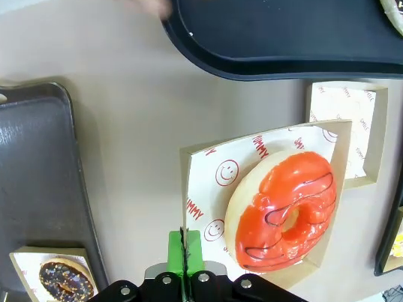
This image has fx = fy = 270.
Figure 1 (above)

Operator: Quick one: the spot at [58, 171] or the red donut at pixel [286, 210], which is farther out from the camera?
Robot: The spot at [58, 171].
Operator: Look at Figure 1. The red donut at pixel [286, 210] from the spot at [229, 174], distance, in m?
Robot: 0.04 m.
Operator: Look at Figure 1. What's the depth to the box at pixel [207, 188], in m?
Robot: 0.15 m.
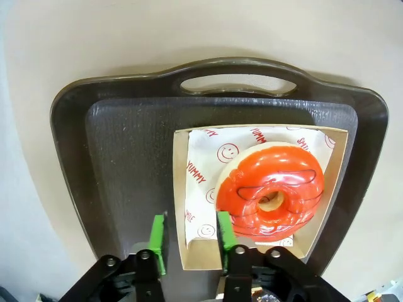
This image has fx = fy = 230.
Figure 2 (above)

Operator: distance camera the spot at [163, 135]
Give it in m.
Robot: 0.18 m.
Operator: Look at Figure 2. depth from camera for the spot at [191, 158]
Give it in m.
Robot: 0.18 m.
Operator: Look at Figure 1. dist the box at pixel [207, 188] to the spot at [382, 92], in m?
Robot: 0.34 m.
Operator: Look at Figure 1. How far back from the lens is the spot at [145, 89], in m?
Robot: 0.30 m.
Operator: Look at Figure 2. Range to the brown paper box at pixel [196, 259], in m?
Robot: 0.22 m.
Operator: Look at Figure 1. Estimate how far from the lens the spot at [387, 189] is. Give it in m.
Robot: 0.39 m.
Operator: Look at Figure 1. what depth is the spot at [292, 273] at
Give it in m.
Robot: 0.20 m.
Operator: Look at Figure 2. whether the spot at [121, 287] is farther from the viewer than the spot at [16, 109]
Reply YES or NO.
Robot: NO.
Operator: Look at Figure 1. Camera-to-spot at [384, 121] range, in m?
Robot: 0.34 m.
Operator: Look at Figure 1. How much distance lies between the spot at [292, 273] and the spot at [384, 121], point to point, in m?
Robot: 0.28 m.
